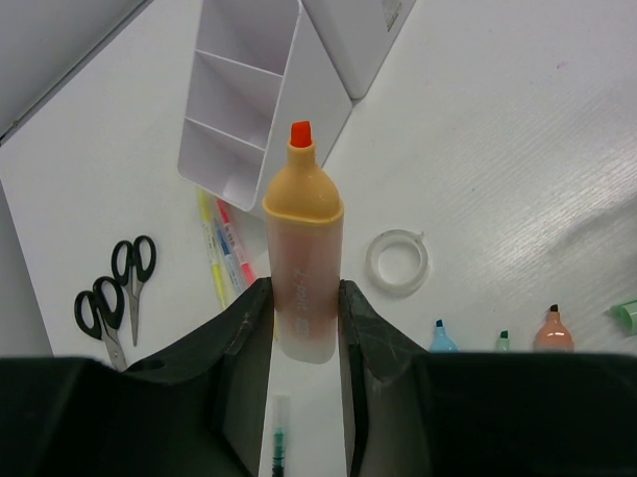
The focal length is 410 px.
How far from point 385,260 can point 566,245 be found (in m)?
0.137

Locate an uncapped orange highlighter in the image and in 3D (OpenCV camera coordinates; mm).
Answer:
(302, 248), at (-5, 3, 119)

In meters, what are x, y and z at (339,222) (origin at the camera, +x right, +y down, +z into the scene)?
(0.006, -0.005, 0.116)

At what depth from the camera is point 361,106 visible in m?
0.389

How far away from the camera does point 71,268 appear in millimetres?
476

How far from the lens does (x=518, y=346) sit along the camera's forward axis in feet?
0.974

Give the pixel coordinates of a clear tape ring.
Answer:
(398, 261)

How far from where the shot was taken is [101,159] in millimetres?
501

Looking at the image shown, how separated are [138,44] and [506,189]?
0.483 m

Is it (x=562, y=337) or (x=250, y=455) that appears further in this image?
(x=562, y=337)

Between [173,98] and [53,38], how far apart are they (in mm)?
261

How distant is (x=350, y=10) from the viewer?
0.308m

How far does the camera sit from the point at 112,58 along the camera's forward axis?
1.763 ft

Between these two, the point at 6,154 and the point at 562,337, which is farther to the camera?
the point at 6,154

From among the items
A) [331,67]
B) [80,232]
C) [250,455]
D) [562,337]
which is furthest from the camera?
[80,232]

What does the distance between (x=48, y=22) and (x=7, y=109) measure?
15.7 cm

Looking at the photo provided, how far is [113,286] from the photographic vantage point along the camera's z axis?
44.6 centimetres

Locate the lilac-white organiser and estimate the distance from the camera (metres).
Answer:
(245,113), 0.398 metres

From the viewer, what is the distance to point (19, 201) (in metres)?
0.539

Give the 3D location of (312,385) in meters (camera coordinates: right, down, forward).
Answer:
(-0.005, 0.126, 0.345)
